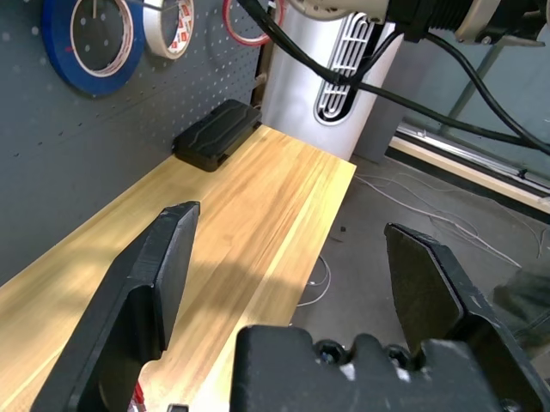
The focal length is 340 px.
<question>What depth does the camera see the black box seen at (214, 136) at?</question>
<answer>Looks like 57.2 cm.</answer>
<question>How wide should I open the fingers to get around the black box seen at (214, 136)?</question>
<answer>Just about 8.2 cm.</answer>
